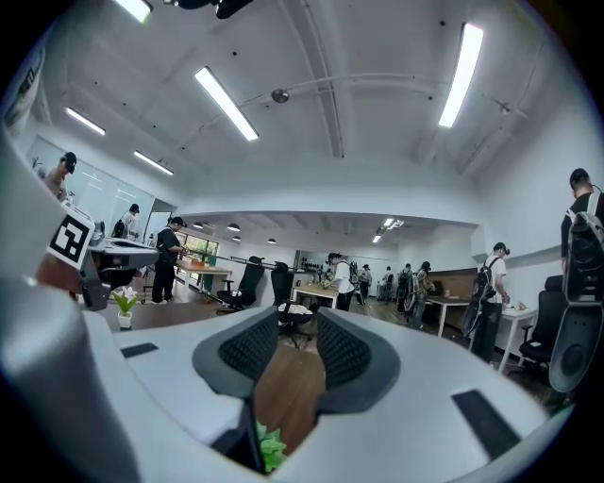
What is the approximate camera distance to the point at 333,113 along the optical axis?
1772 millimetres

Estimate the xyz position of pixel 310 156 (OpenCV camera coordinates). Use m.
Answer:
(0.242, -1.794, 2.840)

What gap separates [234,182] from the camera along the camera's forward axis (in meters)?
3.468

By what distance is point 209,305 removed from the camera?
241.1cm

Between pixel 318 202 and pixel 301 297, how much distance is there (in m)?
1.761

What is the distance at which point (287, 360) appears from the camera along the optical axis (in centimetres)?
44.1

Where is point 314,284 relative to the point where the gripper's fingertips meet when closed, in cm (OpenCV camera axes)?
(36.1, 103.8, 318.7)

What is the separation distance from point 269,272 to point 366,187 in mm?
2295

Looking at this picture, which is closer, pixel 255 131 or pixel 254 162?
pixel 255 131

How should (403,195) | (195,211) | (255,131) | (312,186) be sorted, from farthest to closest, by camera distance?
(195,211)
(312,186)
(403,195)
(255,131)

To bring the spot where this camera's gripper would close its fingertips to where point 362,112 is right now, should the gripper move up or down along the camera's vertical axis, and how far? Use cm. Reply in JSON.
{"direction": "up", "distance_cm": 201.3}

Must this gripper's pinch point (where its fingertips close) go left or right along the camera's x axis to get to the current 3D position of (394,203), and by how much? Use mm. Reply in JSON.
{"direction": "right", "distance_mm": 1619}

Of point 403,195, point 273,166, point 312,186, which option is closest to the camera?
point 403,195

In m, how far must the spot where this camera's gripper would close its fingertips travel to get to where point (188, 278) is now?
2.609

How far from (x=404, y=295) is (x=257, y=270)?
15.794 feet

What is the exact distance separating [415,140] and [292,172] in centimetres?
249.3

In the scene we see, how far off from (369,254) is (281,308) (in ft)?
13.415

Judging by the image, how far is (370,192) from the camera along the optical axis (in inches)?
90.55

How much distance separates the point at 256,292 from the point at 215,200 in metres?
2.851

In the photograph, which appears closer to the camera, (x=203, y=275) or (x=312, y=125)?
(x=312, y=125)

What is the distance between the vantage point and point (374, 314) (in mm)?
3616

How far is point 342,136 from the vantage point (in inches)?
84.22

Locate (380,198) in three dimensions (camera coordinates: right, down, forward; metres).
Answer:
(1.395, -0.692, 2.220)

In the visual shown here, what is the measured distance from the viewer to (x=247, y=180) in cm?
331.0

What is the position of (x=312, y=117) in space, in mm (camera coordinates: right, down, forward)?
(222, -2068, 1996)

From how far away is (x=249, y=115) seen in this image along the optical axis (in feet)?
6.807

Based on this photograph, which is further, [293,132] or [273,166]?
[273,166]
